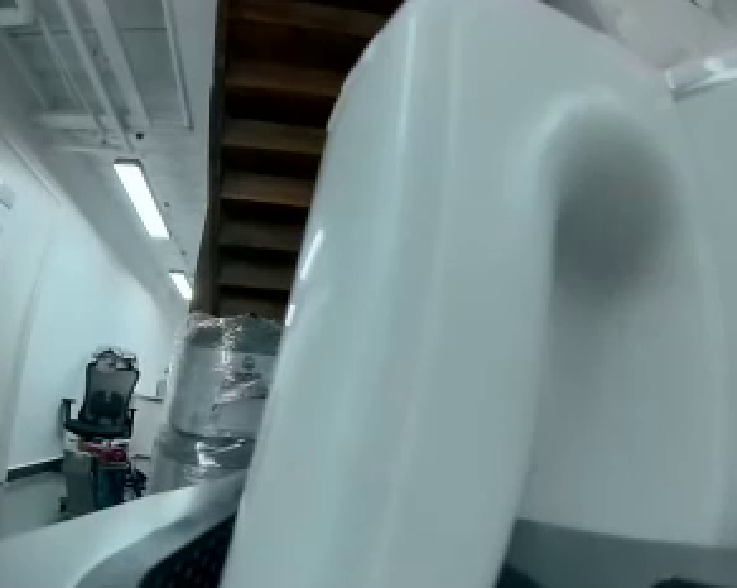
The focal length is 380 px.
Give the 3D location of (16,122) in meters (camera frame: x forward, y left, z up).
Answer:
(1.578, 2.093, 1.063)

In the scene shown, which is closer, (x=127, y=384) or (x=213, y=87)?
(x=213, y=87)

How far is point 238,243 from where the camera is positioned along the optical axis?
198.8 centimetres

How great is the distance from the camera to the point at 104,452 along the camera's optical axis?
1905 mm

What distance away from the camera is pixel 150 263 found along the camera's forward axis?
4081mm

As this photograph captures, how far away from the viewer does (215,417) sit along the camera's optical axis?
1.184 meters

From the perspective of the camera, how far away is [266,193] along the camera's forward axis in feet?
6.025

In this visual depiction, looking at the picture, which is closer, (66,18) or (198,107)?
(66,18)

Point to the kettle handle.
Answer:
(495, 341)

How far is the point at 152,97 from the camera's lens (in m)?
2.005

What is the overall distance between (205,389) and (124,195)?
2.725 meters

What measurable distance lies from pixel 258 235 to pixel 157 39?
1.257 meters

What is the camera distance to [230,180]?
5.881 feet

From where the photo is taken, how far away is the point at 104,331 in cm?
342.2

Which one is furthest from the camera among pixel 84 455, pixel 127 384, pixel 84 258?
pixel 127 384

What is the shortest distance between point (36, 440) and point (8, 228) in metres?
1.773

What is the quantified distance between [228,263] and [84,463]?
4.837 ft

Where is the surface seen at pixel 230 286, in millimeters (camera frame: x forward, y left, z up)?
(2236, 843, 45)
